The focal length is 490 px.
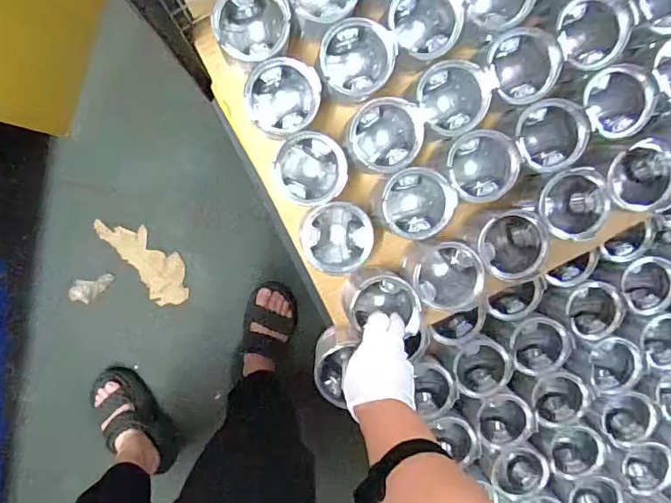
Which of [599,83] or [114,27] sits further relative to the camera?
[114,27]

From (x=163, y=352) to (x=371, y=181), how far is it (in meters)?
0.735

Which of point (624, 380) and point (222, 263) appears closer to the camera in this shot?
point (624, 380)

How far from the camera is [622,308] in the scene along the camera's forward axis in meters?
0.738

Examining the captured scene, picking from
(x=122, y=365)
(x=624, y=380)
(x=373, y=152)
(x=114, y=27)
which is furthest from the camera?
(x=122, y=365)

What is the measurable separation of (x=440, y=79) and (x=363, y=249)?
215mm

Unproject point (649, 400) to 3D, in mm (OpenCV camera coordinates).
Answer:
(455, 217, 757)

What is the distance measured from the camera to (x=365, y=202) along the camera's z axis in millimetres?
655

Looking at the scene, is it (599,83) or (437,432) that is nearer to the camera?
(599,83)

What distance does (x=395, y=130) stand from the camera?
0.619 meters

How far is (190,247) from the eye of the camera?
3.675ft

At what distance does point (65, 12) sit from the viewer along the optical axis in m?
0.886

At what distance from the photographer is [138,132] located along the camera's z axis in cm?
105.5

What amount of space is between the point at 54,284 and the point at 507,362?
3.157ft

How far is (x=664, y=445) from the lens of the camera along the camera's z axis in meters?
0.766

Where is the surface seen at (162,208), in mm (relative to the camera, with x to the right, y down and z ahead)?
(-397, -98, 1101)

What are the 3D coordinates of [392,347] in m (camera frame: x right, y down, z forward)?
(0.065, 0.111, 0.577)

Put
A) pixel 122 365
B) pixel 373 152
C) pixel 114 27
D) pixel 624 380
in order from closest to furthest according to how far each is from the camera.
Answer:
1. pixel 373 152
2. pixel 624 380
3. pixel 114 27
4. pixel 122 365

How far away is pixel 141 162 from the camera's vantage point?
1.074 metres

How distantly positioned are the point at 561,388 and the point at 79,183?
1012 mm

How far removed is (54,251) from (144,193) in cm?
24.1

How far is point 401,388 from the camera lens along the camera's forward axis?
550mm

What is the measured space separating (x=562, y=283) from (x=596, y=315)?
8.5 centimetres
